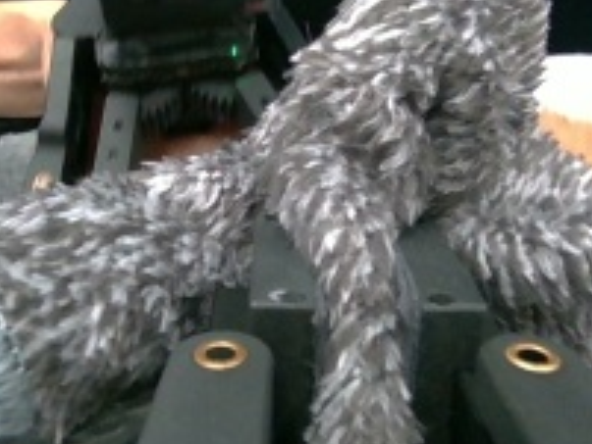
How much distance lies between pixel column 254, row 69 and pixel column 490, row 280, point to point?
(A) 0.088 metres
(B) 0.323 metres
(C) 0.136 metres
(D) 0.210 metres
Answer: C
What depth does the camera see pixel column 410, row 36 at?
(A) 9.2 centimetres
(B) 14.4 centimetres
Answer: A
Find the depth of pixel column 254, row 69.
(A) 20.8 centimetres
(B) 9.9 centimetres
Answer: A
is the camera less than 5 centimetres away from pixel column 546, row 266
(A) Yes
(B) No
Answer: B
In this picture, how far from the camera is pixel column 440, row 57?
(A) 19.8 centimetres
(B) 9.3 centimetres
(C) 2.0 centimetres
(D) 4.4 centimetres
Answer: B
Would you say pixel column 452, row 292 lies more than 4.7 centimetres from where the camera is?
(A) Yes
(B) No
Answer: A
